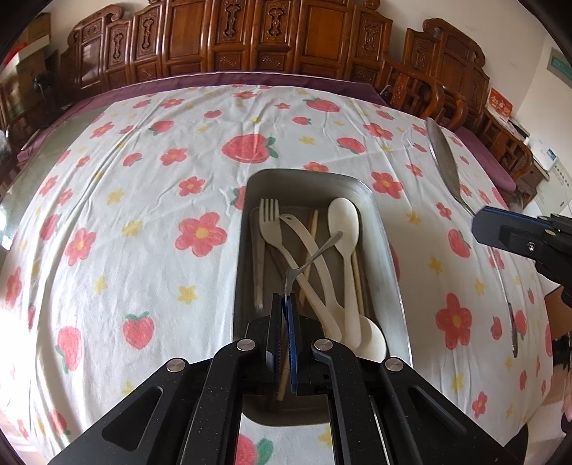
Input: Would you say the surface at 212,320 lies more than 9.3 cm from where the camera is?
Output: Yep
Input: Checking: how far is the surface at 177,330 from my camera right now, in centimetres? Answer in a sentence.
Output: The camera sees the surface at 177,330 at a depth of 16.5 cm.
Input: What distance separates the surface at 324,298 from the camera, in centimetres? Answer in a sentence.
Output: The surface at 324,298 lies at roughly 19.6 cm from the camera.
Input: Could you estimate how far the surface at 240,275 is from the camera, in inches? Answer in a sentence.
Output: Looking through the camera, the surface at 240,275 is about 6.0 in away.
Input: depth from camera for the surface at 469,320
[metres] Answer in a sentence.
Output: From the lens, the surface at 469,320 is about 0.194 m away.
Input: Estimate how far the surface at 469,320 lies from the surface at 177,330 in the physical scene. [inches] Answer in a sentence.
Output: The real-world distance between the surface at 177,330 and the surface at 469,320 is approximately 12.8 in.
